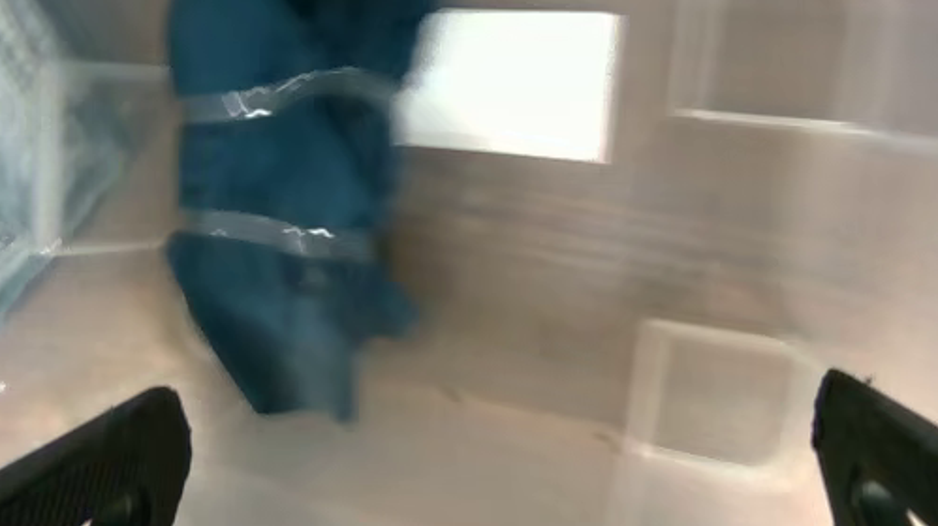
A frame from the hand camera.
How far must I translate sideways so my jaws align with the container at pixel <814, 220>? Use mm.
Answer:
158 mm right
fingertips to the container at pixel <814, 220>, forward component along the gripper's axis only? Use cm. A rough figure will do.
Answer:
18 cm
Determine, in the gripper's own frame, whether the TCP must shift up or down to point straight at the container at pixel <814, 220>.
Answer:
down
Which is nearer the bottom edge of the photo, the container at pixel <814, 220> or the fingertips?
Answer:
the fingertips
